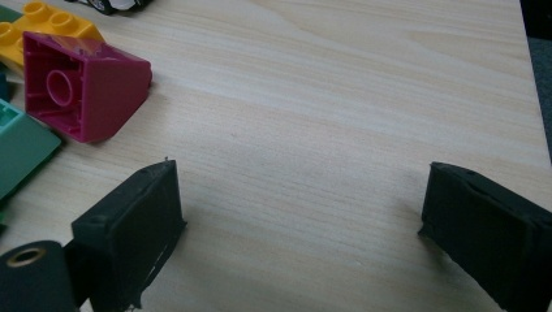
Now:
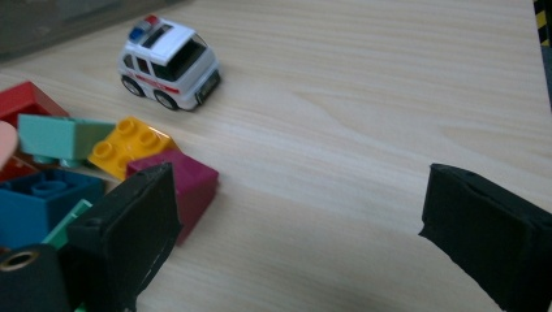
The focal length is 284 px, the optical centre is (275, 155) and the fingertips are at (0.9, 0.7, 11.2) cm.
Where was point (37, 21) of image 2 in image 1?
out of view
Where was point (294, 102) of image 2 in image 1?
[248, 8]
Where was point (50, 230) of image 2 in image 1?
out of view
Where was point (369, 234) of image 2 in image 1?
[325, 131]
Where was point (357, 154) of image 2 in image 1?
[316, 55]
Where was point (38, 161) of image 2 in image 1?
out of view
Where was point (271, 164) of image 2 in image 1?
[218, 65]
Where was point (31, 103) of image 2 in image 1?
out of view
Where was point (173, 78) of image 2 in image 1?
out of view
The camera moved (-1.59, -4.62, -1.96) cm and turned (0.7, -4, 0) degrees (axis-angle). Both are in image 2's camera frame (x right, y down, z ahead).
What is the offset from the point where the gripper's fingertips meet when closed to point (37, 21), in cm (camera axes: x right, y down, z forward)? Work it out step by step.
Match in image 1: out of view, so can't triangulate
Estimated depth ≈ 19.4 cm
Right of the camera ≈ -16.4 cm
Down from the camera ≈ -9.3 cm
From the fingertips = (right, down, depth) - fingertips = (-16.4, -9.3, 19.4) - (0.9, 0.7, 11.2) = (-17.3, -10.0, 8.2) cm
If I closed now, would that point be between the fingertips? no
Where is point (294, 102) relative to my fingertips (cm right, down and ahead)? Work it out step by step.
Match in image 1: (248, 8)
Lens distortion: small
Corrected for the turn = (248, 8) rotated by (-0.7, 4, 0) degrees = (268, 13)
Parallax in y = 13 - 102 = -89 px
Pixels from centre = 13 - 155 = -142 px
Depth = (focal length · move down - pixels from centre · move ahead) / parallax = (284 · (-4.62) - (-142) · (-1.96)) / (-89) = (-1312.08 - 278.32) / (-89) = -1590.4 / (-89) = 17.9 cm
Right of the camera = (x - centre x) · depth / focal length = (294 - 275) · 17.9 / 284 = 1.2 cm
Down from the camera = (y - centre y) · depth / focal length = (102 - 155) · 17.9 / 284 = -3.3 cm
From the fingertips = (right, down, depth) - fingertips = (1.2, -3.3, 17.9) - (0.9, 0.7, 11.2) = (0.3, -4.0, 6.7) cm
If I closed now, would that point be between the fingertips? no
